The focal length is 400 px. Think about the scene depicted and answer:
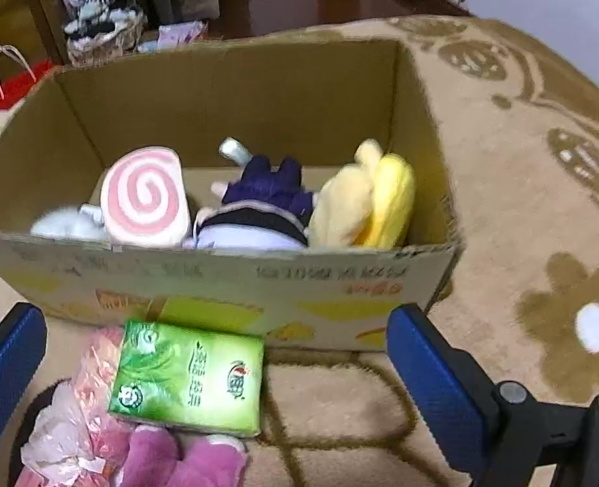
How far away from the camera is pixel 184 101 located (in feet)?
0.82

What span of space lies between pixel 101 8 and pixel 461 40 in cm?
114.5

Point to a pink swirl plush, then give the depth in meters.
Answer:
[143,196], 0.225 meters

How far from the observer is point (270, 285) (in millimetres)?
157

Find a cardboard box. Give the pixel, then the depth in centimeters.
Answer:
(218,280), 15.7 centimeters

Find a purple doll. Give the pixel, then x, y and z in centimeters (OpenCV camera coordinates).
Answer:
(264,201), at (-2.0, -2.4, 23.6)

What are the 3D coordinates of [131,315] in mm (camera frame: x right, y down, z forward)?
(-90, 41, 207)

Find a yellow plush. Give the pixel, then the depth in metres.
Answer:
[369,195], 0.152 metres

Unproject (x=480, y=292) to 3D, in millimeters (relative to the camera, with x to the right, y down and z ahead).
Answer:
(118, 34, 242)

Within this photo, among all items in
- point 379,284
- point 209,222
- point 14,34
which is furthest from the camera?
point 14,34

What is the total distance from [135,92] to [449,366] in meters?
0.25

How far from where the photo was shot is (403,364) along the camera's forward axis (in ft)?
0.35

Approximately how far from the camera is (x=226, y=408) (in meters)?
0.18

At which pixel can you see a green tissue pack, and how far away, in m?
(189, 376), 0.186 m

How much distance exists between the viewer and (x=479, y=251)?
259 mm

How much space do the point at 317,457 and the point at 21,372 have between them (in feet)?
0.54

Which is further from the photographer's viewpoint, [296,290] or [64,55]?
[64,55]

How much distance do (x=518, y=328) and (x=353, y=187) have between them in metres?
0.16

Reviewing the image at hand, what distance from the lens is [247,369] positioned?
196 millimetres

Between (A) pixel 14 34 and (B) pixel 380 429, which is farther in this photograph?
(A) pixel 14 34

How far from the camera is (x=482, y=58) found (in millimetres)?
410

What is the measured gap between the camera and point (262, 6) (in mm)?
1620
